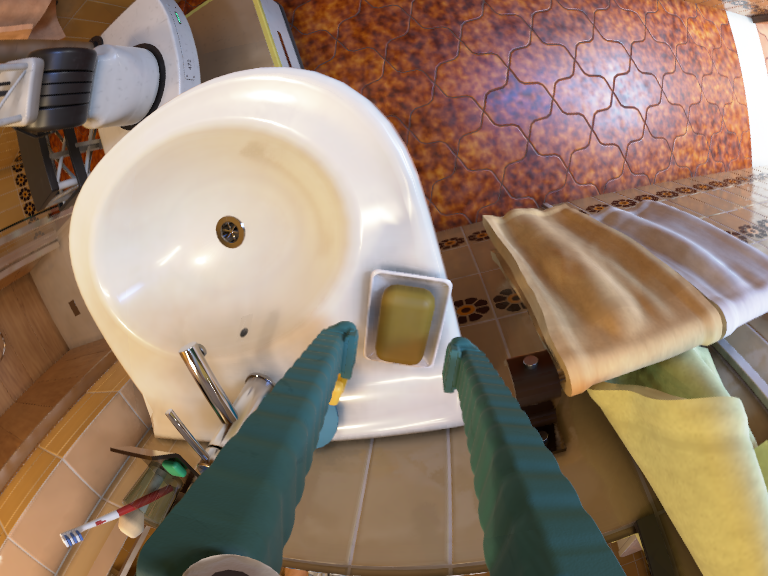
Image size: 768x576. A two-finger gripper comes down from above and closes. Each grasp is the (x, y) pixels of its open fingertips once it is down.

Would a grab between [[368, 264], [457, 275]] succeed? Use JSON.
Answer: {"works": false, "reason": "slips"}

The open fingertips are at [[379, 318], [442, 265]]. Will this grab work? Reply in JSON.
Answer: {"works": false, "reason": "finger_hits_object"}

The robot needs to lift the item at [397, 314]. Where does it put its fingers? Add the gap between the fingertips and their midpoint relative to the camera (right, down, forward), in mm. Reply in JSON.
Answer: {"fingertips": [[363, 313], [446, 326]], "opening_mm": 90, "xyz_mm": [23, 34, 349]}

